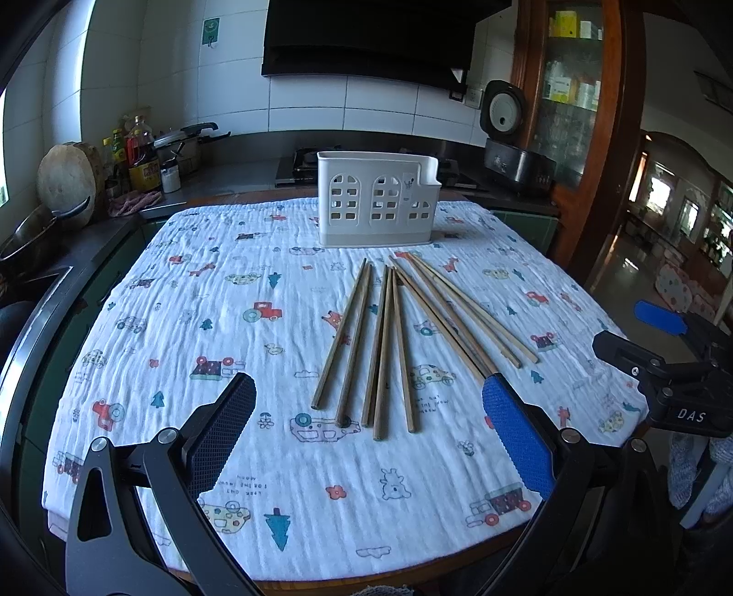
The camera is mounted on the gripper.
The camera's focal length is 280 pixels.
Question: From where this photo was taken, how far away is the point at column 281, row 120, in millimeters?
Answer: Around 989 mm.

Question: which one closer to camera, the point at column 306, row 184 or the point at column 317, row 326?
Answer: The point at column 317, row 326.

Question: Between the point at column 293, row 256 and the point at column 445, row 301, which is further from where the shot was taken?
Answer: The point at column 293, row 256.

